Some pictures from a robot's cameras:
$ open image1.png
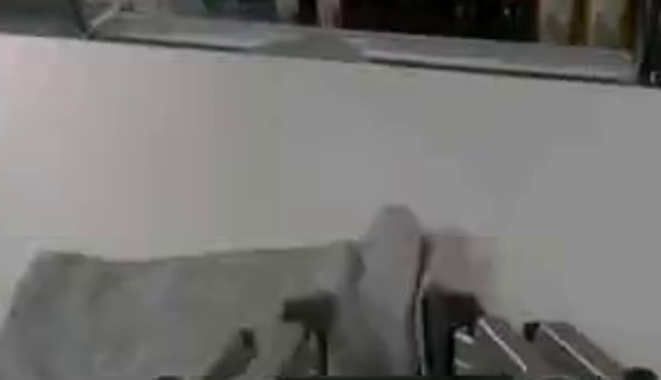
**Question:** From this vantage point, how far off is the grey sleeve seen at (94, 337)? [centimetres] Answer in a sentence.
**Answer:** The picture puts the grey sleeve seen at (94, 337) at a depth of 24 centimeters.

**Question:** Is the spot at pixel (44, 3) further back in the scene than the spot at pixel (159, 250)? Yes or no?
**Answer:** Yes.

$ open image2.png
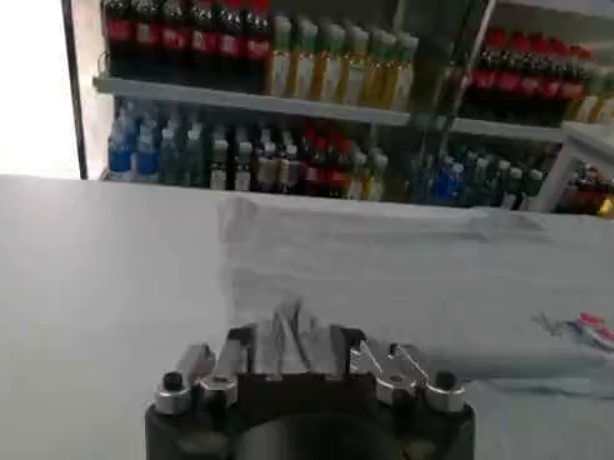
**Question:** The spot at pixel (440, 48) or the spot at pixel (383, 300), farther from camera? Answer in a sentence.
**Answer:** Between the spot at pixel (440, 48) and the spot at pixel (383, 300), the more distant from the lens is the spot at pixel (440, 48).

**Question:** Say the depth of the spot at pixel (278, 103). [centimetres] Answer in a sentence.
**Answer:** The spot at pixel (278, 103) sits 115 centimeters from the camera.

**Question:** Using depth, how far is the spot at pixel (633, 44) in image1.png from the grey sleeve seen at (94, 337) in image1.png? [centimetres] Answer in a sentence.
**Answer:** The segment joining the spot at pixel (633, 44) in image1.png and the grey sleeve seen at (94, 337) in image1.png has a length of 97 centimeters.

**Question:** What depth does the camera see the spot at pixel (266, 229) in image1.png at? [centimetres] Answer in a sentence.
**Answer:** The spot at pixel (266, 229) in image1.png lies at roughly 27 centimeters from the camera.

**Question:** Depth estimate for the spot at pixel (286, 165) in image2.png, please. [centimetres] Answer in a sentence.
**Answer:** The spot at pixel (286, 165) in image2.png is at a depth of 125 centimeters.

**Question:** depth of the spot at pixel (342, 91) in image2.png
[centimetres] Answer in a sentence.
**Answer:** Measured from the camera, the spot at pixel (342, 91) in image2.png is 120 centimeters away.

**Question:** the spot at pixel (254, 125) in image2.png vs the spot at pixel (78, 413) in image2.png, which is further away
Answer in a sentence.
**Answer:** Of the two, the spot at pixel (254, 125) in image2.png and the spot at pixel (78, 413) in image2.png, the farther is the spot at pixel (254, 125) in image2.png.

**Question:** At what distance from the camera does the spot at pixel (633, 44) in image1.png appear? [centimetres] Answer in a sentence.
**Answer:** The camera is separated from the spot at pixel (633, 44) in image1.png by 102 centimeters.

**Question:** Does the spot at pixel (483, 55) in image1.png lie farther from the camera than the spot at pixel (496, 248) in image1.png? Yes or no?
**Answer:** Yes.

